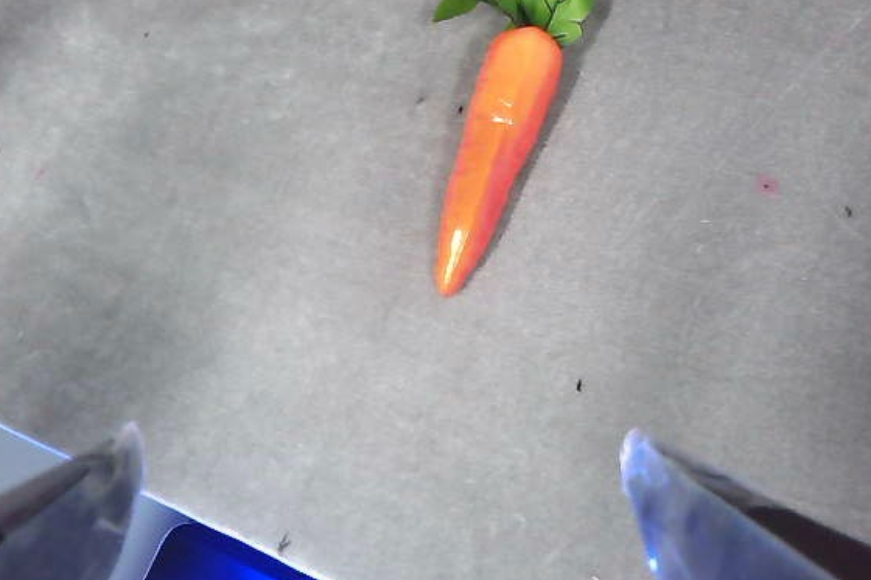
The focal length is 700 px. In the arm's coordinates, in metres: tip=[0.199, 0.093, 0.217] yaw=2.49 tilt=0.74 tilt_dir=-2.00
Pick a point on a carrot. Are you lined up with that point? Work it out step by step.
Carrot: pixel (548, 10)
Going straight down, the gripper lands at: (469, 522)
Gap right in the picture ≈ 0.050 m
Gap up in the picture ≈ 0.251 m
Picture right, in the arm's axes = (cos(yaw), sin(yaw)) = (cos(2.49), sin(2.49)) = (-0.795, 0.606)
Picture up, in the arm's axes = (-sin(yaw), cos(yaw)) = (-0.606, -0.795)
Move = gap right × picture right + gap up × picture up = 0.050 × (-0.795, 0.606) + 0.251 × (-0.606, -0.795) = (-0.192, -0.169) m
New position = tip + move = (0.199, 0.093) + (-0.192, -0.169) = (0.007, -0.076) m
Distance to move = √((-0.192)² + (-0.169)²) = 0.256 m
Lined up (within 0.02 m)? 0.256 ≥ 0.02, so no
